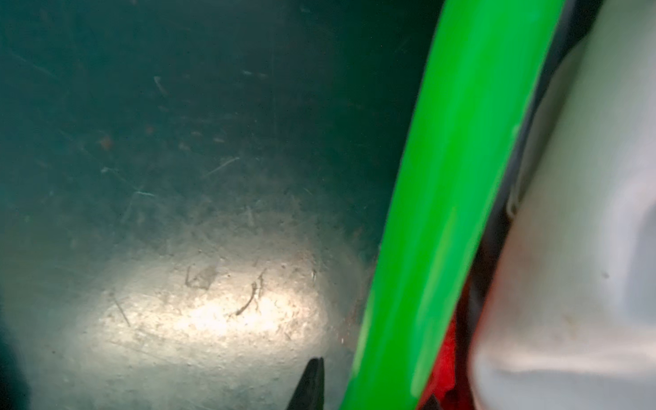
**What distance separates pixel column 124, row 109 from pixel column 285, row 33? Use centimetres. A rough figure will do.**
7 cm

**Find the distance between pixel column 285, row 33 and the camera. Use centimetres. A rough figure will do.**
13 cm

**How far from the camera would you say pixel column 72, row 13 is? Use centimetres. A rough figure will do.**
12 cm

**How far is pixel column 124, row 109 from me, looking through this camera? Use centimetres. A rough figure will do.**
13 cm

